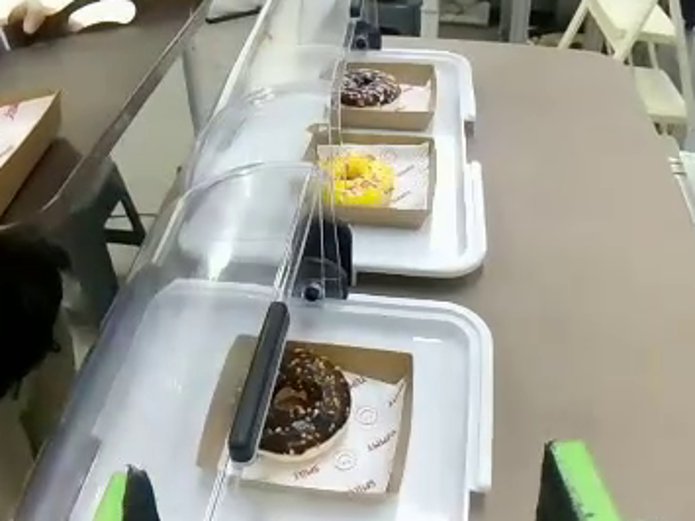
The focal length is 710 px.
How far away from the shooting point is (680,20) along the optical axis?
1641 mm

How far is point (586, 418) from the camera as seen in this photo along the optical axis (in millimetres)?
552

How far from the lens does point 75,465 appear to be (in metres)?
0.484

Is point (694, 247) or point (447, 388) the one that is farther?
point (694, 247)

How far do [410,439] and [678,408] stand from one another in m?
0.238

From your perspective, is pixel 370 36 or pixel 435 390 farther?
pixel 370 36

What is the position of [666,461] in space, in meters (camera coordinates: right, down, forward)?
(0.259, 0.160, 0.518)

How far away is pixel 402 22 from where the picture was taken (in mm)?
2425

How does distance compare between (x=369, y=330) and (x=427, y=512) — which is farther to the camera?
(x=369, y=330)

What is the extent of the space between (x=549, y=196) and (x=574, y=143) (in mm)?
125

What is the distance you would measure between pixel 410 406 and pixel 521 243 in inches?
10.05

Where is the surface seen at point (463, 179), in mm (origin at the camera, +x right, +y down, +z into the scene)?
(126, -87, 760)

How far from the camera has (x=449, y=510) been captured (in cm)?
48.3

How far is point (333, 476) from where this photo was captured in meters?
0.504

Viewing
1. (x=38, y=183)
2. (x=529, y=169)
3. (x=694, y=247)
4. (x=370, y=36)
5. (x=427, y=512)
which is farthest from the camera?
(x=370, y=36)

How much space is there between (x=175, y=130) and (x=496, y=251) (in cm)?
198.9

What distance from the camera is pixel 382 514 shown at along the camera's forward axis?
48.5 centimetres

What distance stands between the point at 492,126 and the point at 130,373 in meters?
0.546

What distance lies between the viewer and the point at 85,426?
510 millimetres

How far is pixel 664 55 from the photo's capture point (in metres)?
2.105

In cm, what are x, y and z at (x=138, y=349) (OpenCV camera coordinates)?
(-17.5, 7.5, 57.5)

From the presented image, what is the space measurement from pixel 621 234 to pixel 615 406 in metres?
0.233

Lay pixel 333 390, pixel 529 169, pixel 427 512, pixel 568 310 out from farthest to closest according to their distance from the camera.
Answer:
pixel 529 169 > pixel 568 310 > pixel 333 390 > pixel 427 512
